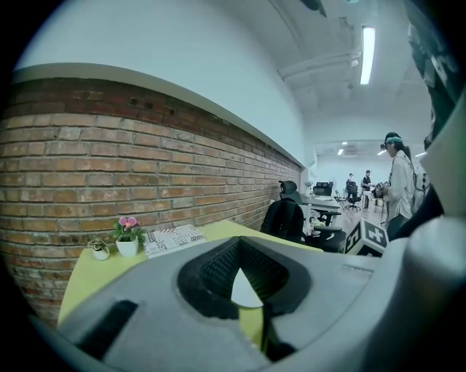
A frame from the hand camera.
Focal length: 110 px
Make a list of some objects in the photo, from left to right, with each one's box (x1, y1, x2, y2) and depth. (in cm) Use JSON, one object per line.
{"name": "folded newspaper", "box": [144, 225, 206, 259], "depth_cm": 33.6}
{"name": "black backpack", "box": [260, 199, 304, 243], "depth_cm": 74.6}
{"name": "black office chair", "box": [279, 181, 307, 205], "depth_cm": 124.4}
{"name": "black office chair", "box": [313, 182, 333, 196], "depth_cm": 261.4}

